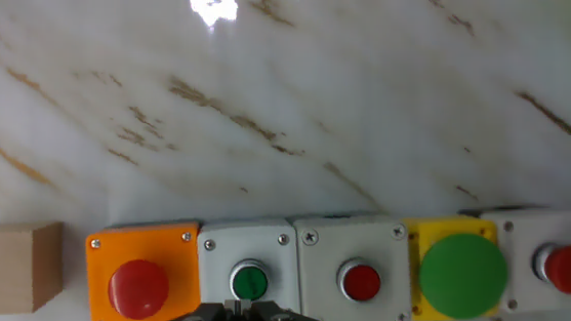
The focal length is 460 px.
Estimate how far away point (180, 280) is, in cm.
33.4
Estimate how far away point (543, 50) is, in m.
0.405
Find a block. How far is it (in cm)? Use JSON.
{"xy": [7, 266], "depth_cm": 33.8}
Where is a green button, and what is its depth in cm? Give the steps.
Pixel: (462, 275)
Opposite edges: (419, 276), (506, 276)
Apparent size = 506 - 419 = 87 px
Real size ≈ 6.2 cm
Distance from the camera = focal length · real size / apparent size = 460 · 6.2 / 87 = 32.8 cm
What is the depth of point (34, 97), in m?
0.389
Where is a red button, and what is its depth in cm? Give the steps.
Pixel: (138, 286)
Opposite edges: (138, 259), (138, 319)
Apparent size = 319 - 259 = 60 px
Real size ≈ 4.0 cm
Distance from the camera = focal length · real size / apparent size = 460 · 4.0 / 60 = 30.7 cm
